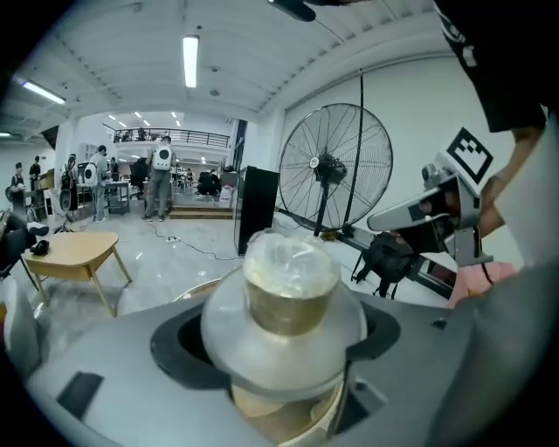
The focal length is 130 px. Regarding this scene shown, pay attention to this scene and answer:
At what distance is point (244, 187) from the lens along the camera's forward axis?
1384 mm

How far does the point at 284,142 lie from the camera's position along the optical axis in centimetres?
249.7

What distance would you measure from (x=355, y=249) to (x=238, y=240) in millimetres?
1430

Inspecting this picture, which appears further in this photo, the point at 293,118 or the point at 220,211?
the point at 220,211

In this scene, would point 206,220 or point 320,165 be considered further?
point 206,220

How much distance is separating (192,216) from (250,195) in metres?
2.04

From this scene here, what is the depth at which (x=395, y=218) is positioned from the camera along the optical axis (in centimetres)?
15.5

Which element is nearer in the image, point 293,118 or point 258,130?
point 293,118

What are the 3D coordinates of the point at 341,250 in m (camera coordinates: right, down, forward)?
(0.711, 0.296, 1.376)

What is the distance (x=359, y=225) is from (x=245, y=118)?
3.72 m

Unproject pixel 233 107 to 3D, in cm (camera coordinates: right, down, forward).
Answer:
(-116.0, -301.7, 266.3)

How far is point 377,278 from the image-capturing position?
0.89 meters

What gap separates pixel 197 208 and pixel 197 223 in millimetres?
690

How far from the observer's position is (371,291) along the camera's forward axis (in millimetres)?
913

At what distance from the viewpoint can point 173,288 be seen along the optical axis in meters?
0.90

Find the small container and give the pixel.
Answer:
(289, 288)

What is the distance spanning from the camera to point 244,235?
5.133ft

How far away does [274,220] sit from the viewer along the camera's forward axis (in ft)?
7.99
